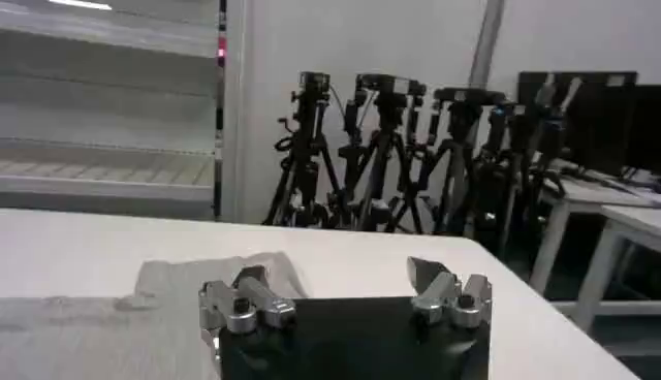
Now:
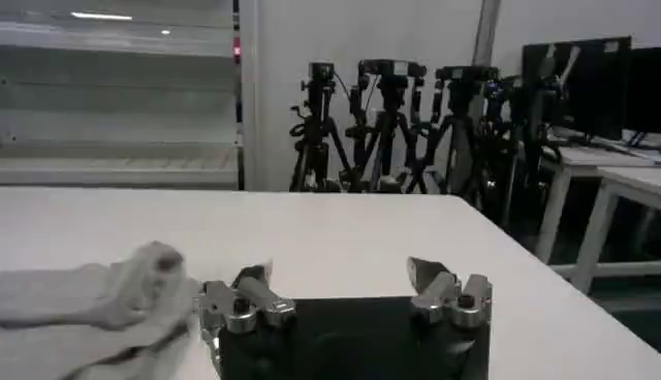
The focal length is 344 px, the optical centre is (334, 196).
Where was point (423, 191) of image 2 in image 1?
[416, 218]
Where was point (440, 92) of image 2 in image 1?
[438, 113]
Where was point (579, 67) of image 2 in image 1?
[580, 98]
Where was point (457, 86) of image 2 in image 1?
[458, 108]
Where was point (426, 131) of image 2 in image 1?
[420, 154]
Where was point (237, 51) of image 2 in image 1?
[221, 52]
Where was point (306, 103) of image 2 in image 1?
[295, 116]
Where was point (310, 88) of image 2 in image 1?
[301, 100]
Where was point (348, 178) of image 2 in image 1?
[337, 200]
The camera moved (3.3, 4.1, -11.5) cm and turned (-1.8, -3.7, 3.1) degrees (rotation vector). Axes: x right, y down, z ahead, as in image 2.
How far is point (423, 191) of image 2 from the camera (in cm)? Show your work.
Match in image 1: (416, 218)
Lens distortion: small
Without the rotation = (416, 218) rotated by (1.8, 3.7, -3.1) degrees = (441, 202)
Shift in x = 441 - 423 = 18 px
Pixels from centre = 441 - 334 = 107 px
Depth = (focal length · move right - pixels from centre · move ahead) / shift = (344 · 3.3 - 107 · (-11.5)) / 18 = (1135.2 - (-1230.5)) / 18 = 2365.7 / 18 = 131.4 cm
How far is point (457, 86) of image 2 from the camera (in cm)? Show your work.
Match in image 1: (458, 108)
Lens distortion: small
Without the rotation = (458, 108) rotated by (1.8, 3.7, -3.1) degrees = (480, 87)
Shift in x = 480 - 457 = 23 px
Pixels from centre = 480 - 334 = 146 px
Depth = (focal length · move right - pixels from centre · move ahead) / shift = (344 · 3.3 - 146 · (-11.5)) / 23 = (1135.2 - (-1679)) / 23 = 2814.2 / 23 = 122.4 cm
